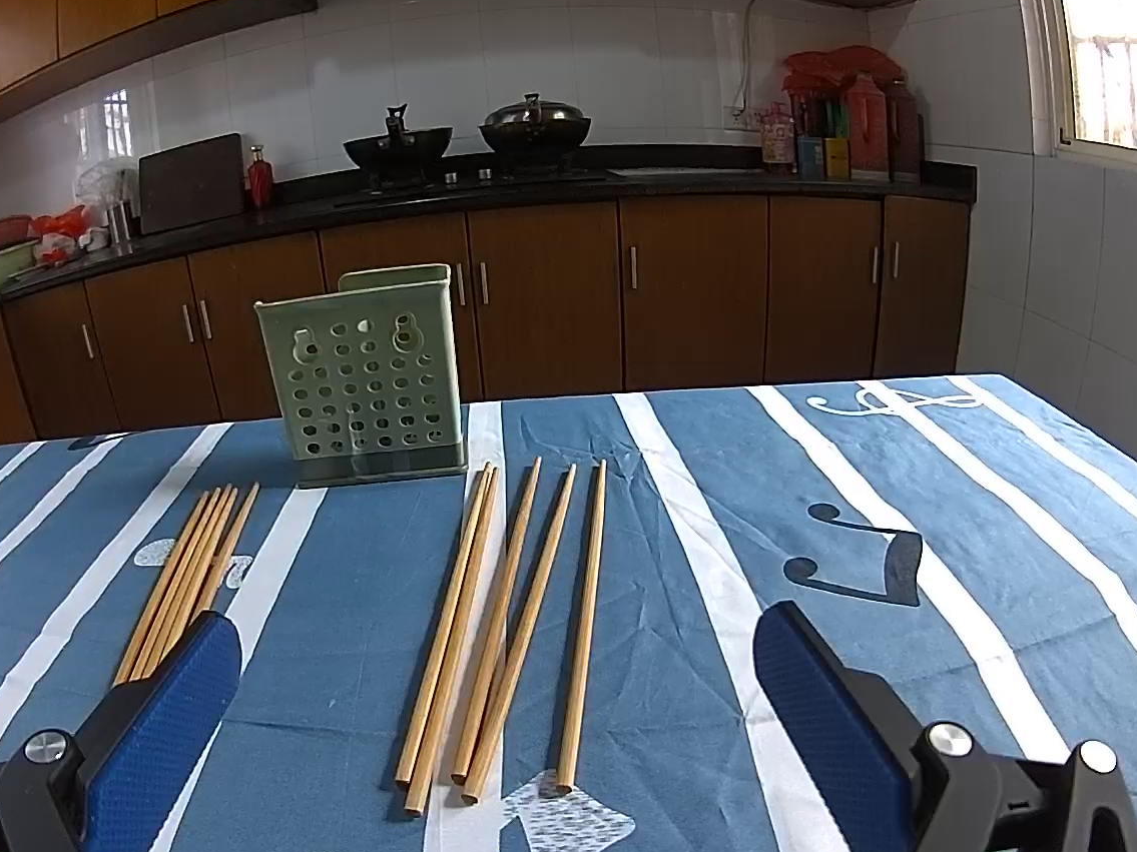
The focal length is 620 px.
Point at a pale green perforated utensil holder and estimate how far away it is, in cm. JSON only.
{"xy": [363, 360], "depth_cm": 41.8}
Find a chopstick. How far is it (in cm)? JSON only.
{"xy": [597, 505], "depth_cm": 40.1}
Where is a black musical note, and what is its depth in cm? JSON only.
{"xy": [903, 555], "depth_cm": 31.7}
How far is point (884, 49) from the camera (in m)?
1.643
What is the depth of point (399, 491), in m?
0.445
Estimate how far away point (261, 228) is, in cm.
147.5
